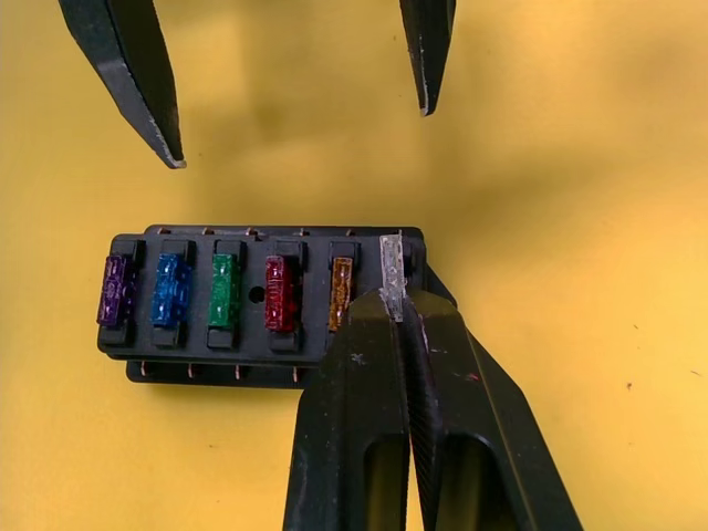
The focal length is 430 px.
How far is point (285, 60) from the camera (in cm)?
16.7
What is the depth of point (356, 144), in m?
0.16
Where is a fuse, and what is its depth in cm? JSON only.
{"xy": [170, 295], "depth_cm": 12.0}
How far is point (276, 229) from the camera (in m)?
0.14
